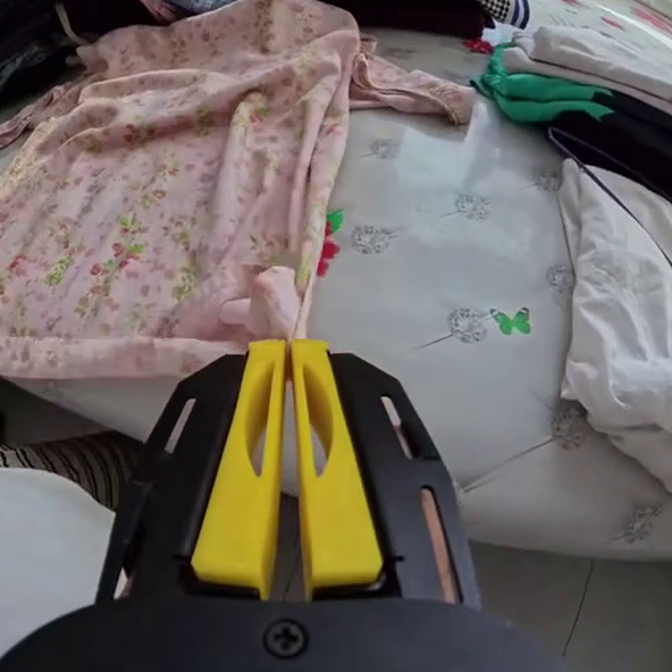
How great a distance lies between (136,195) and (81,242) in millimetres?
105

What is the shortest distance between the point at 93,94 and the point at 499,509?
101.8 centimetres

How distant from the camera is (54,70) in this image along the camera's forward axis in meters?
0.709

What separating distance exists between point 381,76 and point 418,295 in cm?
41.6

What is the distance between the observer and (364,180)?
1.446ft

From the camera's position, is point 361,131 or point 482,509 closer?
point 482,509

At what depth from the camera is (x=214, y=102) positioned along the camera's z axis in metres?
0.522

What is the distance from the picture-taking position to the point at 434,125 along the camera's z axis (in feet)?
1.609

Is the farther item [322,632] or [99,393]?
[99,393]

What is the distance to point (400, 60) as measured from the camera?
0.588 metres

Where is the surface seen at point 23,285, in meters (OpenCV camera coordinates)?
(-0.434, -0.078, 0.400)

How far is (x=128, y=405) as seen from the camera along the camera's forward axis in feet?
1.086

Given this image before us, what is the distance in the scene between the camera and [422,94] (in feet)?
1.559

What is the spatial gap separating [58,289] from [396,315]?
0.416m

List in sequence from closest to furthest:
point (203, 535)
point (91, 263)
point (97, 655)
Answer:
point (97, 655) → point (203, 535) → point (91, 263)

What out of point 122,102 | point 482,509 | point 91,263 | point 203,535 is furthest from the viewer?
point 122,102

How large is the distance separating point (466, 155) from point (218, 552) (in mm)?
531

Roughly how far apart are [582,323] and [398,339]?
0.174 metres

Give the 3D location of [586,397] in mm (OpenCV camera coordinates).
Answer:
(214, 48, 278)

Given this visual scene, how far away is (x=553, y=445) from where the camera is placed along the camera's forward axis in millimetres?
303

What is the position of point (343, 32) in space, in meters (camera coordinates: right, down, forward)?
(0.035, -0.536, 0.540)

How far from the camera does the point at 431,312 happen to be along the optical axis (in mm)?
362
